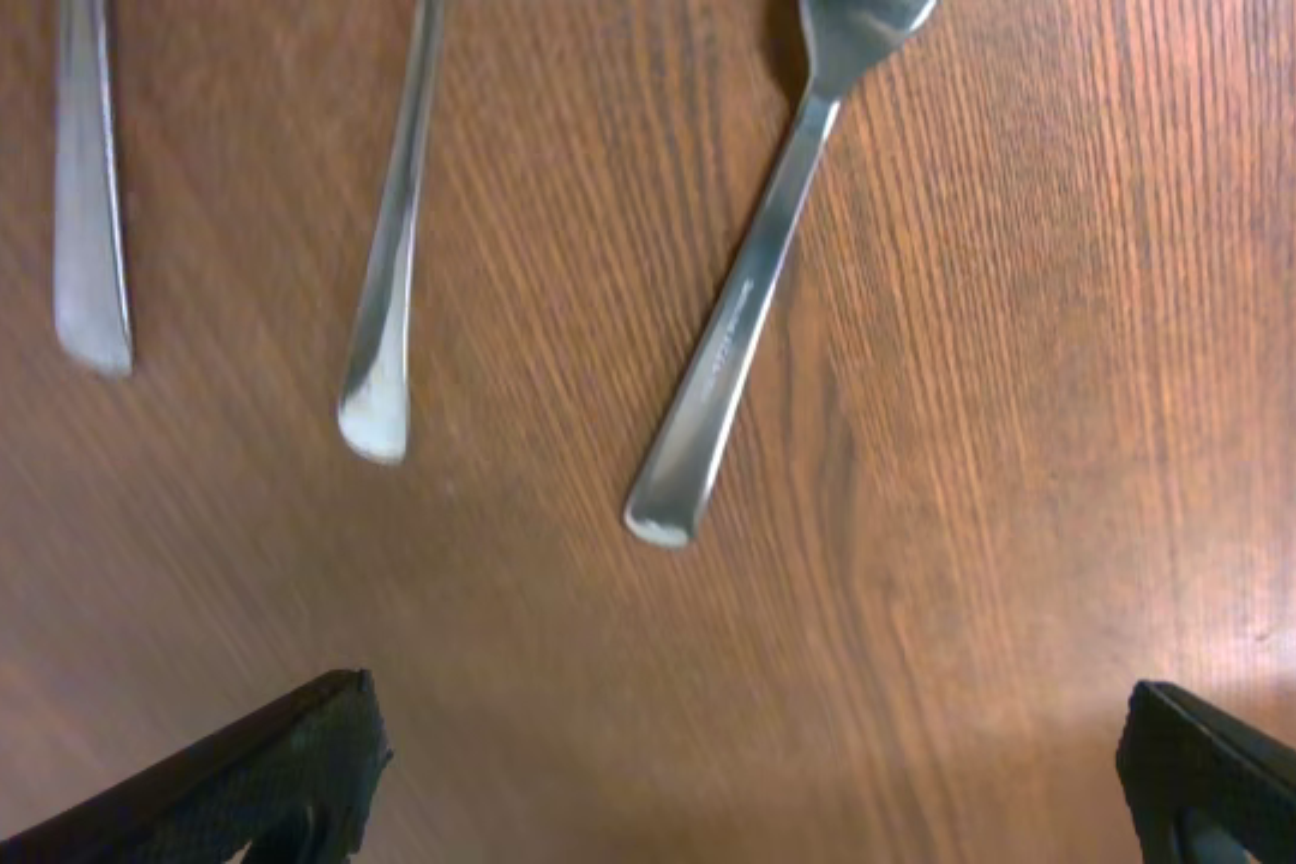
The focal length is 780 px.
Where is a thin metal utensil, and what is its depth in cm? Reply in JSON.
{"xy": [92, 325], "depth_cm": 19.6}
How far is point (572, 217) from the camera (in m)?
0.18
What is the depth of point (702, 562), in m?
0.21
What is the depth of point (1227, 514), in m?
0.20
